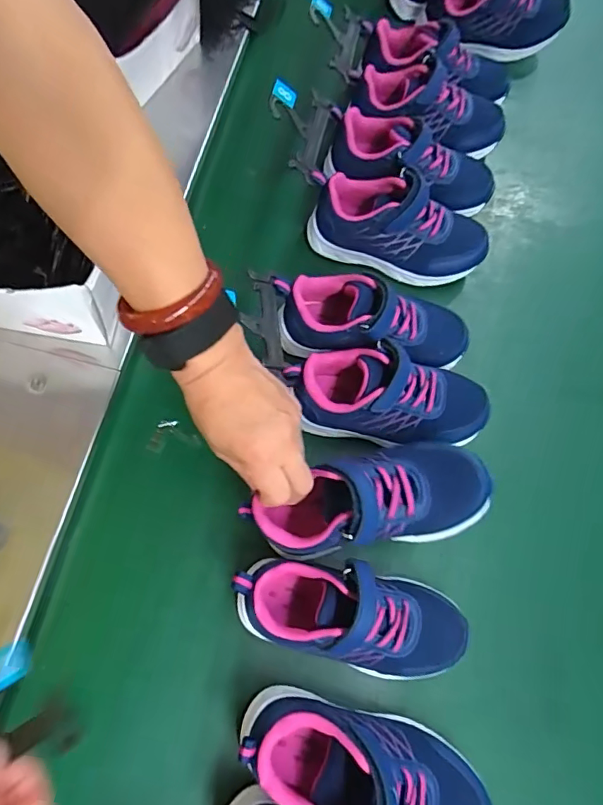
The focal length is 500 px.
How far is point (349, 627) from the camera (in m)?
0.330
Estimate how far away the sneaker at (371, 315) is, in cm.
44.4
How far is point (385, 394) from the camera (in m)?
0.398
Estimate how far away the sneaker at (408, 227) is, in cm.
48.5
